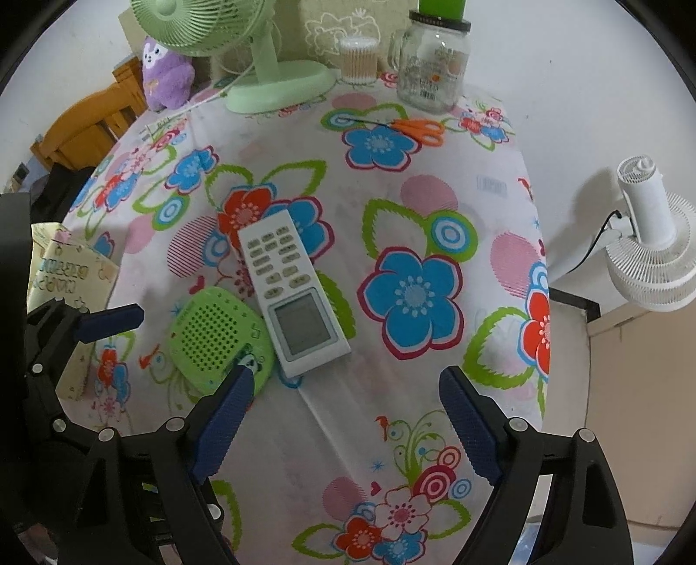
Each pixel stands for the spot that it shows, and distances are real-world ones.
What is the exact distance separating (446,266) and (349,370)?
108 mm

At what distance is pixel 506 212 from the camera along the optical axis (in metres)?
0.216

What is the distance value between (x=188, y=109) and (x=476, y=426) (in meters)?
0.548

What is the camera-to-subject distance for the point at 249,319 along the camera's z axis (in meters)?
0.180

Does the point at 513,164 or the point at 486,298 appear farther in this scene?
the point at 513,164

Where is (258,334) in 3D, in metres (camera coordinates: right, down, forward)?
(-0.060, 0.025, 0.176)

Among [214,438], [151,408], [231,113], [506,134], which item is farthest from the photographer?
[231,113]

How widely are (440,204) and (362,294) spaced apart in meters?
0.112

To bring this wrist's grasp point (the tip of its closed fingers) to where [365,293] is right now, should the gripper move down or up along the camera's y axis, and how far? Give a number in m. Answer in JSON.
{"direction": "up", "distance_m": 0.040}

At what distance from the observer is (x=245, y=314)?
0.183m

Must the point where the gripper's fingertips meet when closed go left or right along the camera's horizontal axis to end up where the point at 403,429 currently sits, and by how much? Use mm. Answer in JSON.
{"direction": "right", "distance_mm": 37}

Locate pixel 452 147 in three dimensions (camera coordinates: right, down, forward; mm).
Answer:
(120, -168, 249)

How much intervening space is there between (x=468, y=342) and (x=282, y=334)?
5.08 inches

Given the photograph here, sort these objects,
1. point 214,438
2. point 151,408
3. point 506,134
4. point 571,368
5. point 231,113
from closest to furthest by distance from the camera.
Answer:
1. point 214,438
2. point 151,408
3. point 506,134
4. point 231,113
5. point 571,368

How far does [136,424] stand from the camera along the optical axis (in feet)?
0.516

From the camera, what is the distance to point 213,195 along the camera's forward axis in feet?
0.773

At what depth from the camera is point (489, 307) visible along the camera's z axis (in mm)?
185

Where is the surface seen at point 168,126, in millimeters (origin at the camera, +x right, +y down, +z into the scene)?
(-301, -290, 309)

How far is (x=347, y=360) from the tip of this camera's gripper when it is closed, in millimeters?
47

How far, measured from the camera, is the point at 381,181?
9.06 inches

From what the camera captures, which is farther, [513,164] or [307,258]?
[513,164]

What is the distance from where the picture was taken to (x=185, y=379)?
6.85 inches

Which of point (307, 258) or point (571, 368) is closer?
point (307, 258)

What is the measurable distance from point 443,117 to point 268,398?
0.367 metres

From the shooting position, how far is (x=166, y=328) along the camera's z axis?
187 millimetres

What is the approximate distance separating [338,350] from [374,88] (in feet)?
1.207

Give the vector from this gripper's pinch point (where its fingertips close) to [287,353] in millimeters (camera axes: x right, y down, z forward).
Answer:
(-37, -2, 32)
